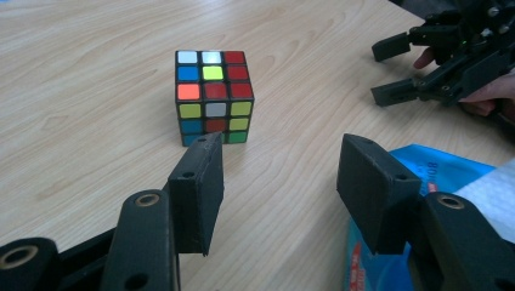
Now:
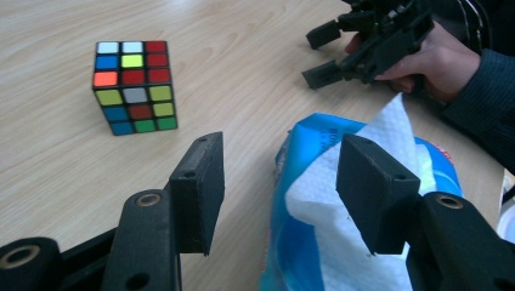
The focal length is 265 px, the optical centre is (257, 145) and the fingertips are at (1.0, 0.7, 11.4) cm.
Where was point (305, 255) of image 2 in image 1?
out of view
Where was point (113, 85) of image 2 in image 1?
[196, 99]
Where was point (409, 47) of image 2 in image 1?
[501, 70]
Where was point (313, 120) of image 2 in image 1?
[410, 151]
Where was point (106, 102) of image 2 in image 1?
[185, 115]
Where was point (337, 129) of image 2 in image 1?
[437, 163]
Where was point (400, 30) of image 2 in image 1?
[496, 52]
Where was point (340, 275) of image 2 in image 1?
out of view
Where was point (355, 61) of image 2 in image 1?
[436, 81]
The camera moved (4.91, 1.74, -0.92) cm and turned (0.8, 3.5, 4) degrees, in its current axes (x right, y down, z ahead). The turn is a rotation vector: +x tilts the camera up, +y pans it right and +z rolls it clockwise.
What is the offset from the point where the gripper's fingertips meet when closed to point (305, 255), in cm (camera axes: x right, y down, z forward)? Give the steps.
In image 1: out of view, so can't triangulate
Depth by eye ≈ 13.8 cm
Right of the camera = (x - centre x) · depth / focal length = (305 - 257) · 13.8 / 265 = 2.5 cm
Down from the camera = (y - centre y) · depth / focal length = (255 - 145) · 13.8 / 265 = 5.7 cm
Offset = (right, down, depth) - fingertips = (2.5, 5.7, 13.8) - (1.0, 0.7, 11.4) = (1.5, 5.0, 2.4) cm
Would the fingertips close on that exact spot? no
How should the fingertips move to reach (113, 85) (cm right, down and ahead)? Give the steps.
In image 1: (196, 99)
Lens distortion: small
Corrected for the turn = (196, 99) rotated by (-0.8, -3.5, -4) degrees = (176, 107)
Disparity in x = 176 - 113 = 63 px
Pixels from centre = 176 - 257 = -81 px
Depth = (focal length · move right - pixels from centre · move ahead) / disparity = (265 · 4.91 - (-81) · (-0.92)) / 63 = (1301.15 - 74.52) / 63 = 1226.63 / 63 = 19.5 cm
Right of the camera = (x - centre x) · depth / focal length = (113 - 257) · 19.5 / 265 = -10.6 cm
Down from the camera = (y - centre y) · depth / focal length = (85 - 145) · 19.5 / 265 = -4.4 cm
Offset = (right, down, depth) - fingertips = (-10.6, -4.4, 19.5) - (1.0, 0.7, 11.4) = (-11.6, -5.1, 8.1) cm
Would the fingertips close on that exact spot? no
